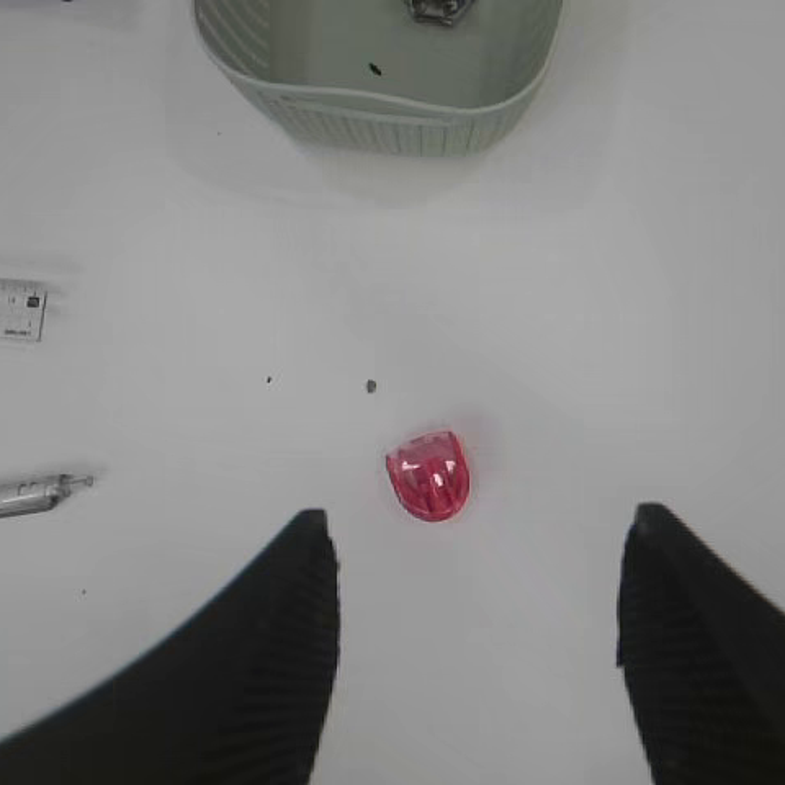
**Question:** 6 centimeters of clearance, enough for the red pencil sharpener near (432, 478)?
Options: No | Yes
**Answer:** Yes

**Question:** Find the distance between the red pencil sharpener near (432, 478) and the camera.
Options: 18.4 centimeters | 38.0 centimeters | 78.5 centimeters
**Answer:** 38.0 centimeters

